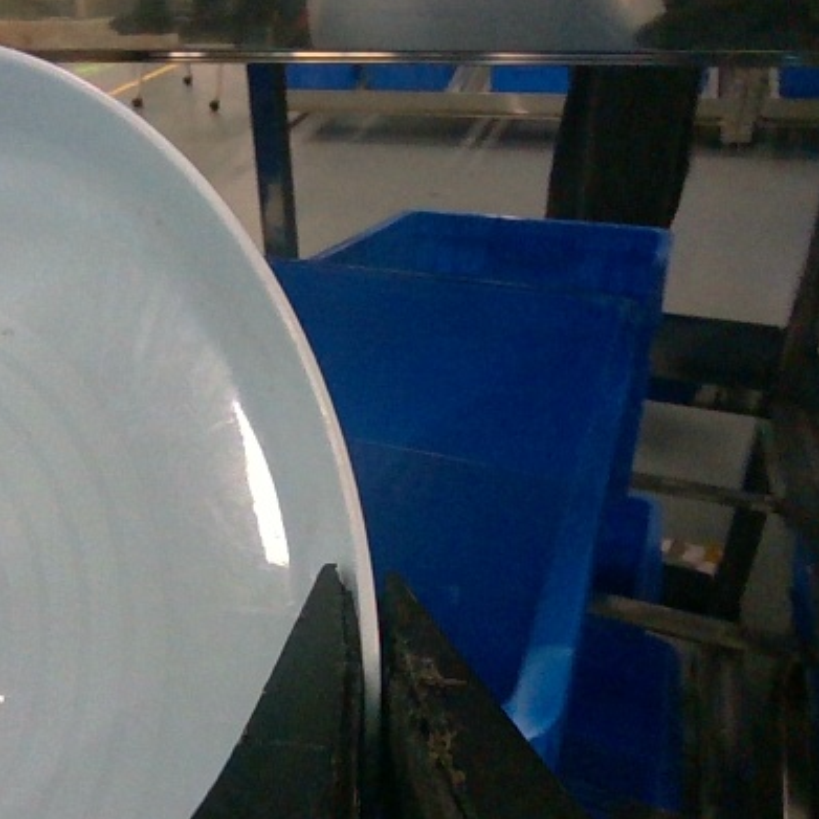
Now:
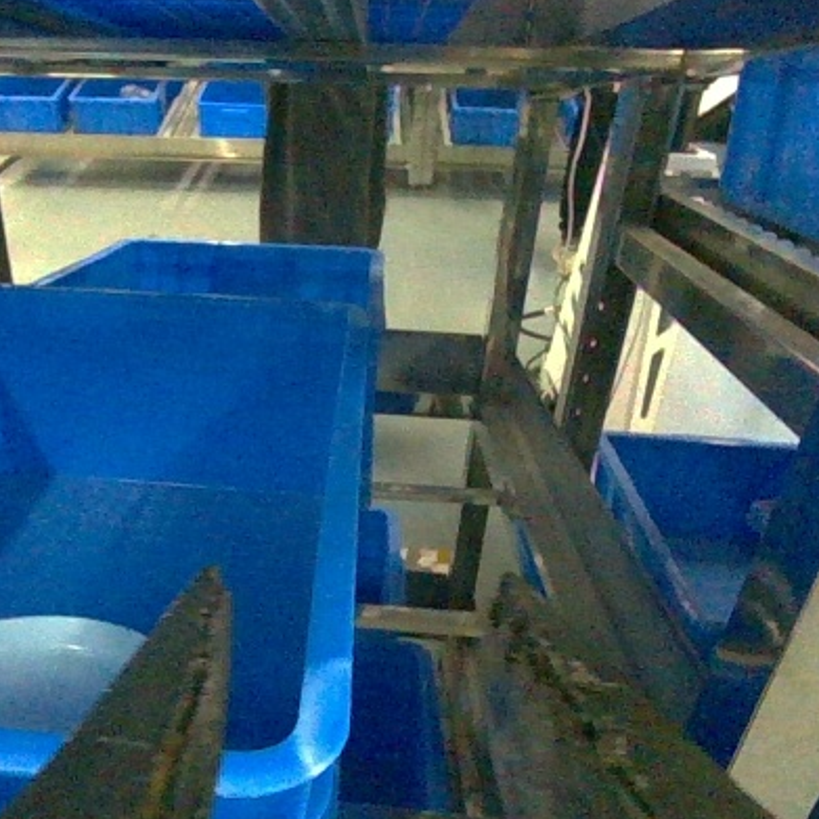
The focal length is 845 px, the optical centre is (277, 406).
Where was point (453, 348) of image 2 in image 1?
[744, 339]
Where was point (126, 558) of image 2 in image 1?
[379, 519]
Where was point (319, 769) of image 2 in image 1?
[525, 738]
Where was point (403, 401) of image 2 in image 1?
[681, 389]
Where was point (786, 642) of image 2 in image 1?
out of view
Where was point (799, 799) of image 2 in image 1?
out of view
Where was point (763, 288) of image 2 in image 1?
out of view
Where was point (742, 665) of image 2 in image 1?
out of view
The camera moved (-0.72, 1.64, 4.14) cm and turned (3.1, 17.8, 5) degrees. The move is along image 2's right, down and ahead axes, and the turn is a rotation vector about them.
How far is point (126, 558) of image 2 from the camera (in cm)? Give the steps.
In image 1: (379, 519)
Lens distortion: small
With the camera's turn undone = (379, 519) rotated by (-3.1, -17.8, -5) degrees = (126, 570)
Shift in y = 570 − 558 = 12 px
Pixels from centre = 570 − 406 = 164 px
Depth = (focal length × move down − pixels from centre × move ahead) / shift = (845 × 1.64 − 164 × 4.14) / 12 = (1385.8 − 678.96) / 12 = 706.84 / 12 = 58.9 cm
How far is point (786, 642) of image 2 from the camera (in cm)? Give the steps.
In image 1: out of view, so can't triangulate
Depth by eye ≈ 27.9 cm
